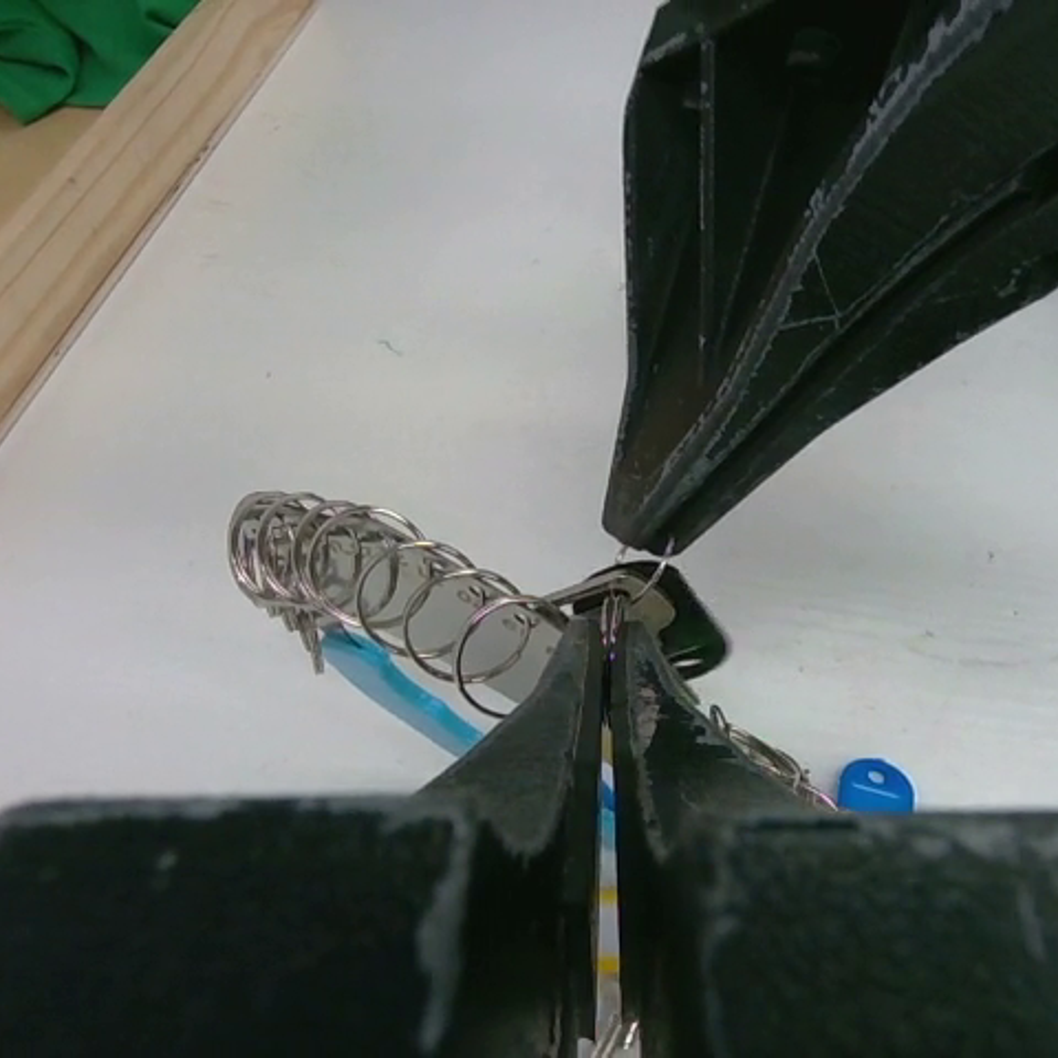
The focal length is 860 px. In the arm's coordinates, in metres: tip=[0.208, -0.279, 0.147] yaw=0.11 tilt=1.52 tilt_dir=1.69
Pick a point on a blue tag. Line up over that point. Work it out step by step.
Blue tag: pixel (876, 783)
Going straight down, the gripper lands at: (681, 855)
Gap right in the image ≈ 0.059 m
Gap up in the image ≈ 0.016 m
Image right, in the arm's axes = (cos(yaw), sin(yaw)) = (cos(0.11), sin(0.11)) = (0.994, 0.110)
Image up, in the arm's axes = (-sin(yaw), cos(yaw)) = (-0.110, 0.994)
Move = gap right × image right + gap up × image up = 0.059 × (0.994, 0.110) + 0.016 × (-0.110, 0.994) = (0.057, 0.022) m
New position = tip + move = (0.208, -0.279) + (0.057, 0.022) = (0.265, -0.257) m
Distance to move = √(0.057² + 0.022²) = 0.061 m
Lined up before the move (within 0.02 m)? 0.061 ≥ 0.02, so no
